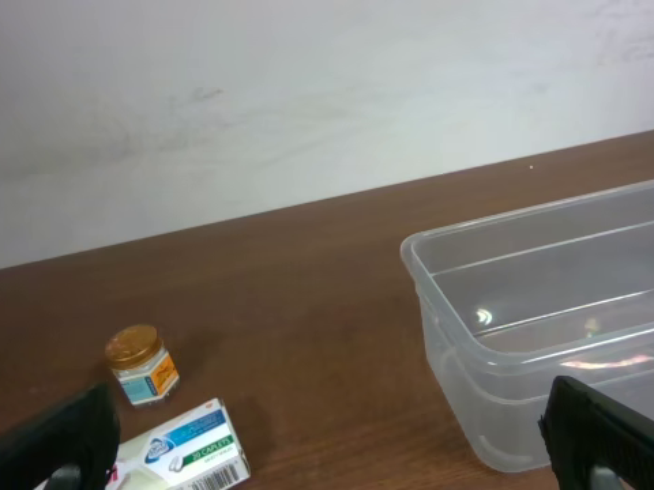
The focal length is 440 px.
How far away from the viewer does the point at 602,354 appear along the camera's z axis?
0.650 feet

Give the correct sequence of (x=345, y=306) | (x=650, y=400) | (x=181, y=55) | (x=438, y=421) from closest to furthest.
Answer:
(x=650, y=400) < (x=438, y=421) < (x=345, y=306) < (x=181, y=55)

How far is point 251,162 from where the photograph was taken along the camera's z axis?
0.59 meters

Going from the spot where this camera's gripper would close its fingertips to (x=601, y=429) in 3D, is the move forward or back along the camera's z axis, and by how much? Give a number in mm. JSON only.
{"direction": "back", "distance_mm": 20}

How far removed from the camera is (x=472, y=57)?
0.57m

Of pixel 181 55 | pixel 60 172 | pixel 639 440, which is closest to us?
pixel 639 440

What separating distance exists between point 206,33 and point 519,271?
0.43 metres

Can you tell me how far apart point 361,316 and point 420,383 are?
0.297 feet

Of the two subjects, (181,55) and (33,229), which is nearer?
(181,55)

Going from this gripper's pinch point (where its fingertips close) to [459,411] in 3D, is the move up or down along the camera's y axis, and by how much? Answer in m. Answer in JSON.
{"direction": "down", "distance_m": 0.070}

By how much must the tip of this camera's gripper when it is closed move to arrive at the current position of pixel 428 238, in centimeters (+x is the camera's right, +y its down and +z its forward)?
(6.7, -3.8, 19.9)

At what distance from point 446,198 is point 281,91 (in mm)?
249

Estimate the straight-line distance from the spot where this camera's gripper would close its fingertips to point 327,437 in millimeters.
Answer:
213

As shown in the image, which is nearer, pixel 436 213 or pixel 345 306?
pixel 345 306

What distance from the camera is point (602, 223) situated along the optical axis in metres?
0.32

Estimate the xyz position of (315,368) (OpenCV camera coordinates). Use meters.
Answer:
(-0.009, 0.096, 0.344)

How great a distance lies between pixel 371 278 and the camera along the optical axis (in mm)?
438

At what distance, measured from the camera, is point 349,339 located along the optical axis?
366 mm

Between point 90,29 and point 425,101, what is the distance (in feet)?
1.34

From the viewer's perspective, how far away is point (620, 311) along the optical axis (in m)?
0.34

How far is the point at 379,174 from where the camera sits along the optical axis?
626 millimetres

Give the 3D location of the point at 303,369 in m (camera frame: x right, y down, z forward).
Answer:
(-0.018, 0.097, 0.344)

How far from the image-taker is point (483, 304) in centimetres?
33.3

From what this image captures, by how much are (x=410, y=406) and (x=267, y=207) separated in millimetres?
386

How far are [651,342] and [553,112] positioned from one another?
0.52 m

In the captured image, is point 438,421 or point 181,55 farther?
point 181,55

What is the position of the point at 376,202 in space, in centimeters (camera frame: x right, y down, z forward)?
(6.7, -5.7, 59.2)
